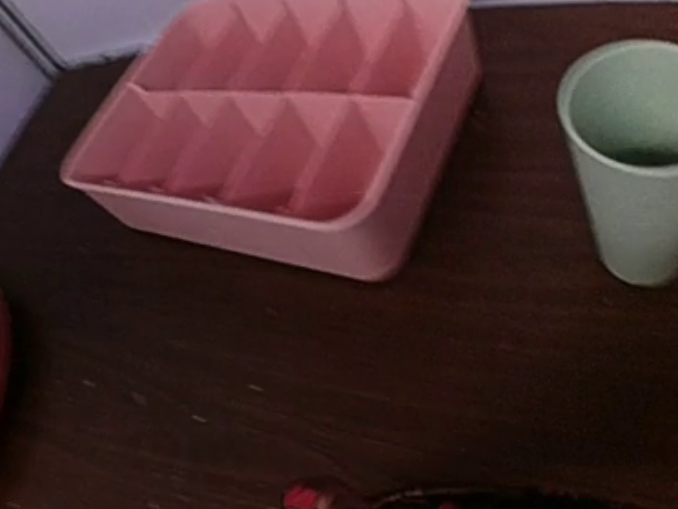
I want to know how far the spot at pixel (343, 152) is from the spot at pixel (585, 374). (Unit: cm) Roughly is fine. 22 centimeters
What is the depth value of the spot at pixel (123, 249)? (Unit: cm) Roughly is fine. 54 centimeters
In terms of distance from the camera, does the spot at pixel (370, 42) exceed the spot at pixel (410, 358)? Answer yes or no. yes
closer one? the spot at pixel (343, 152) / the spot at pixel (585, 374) the spot at pixel (585, 374)
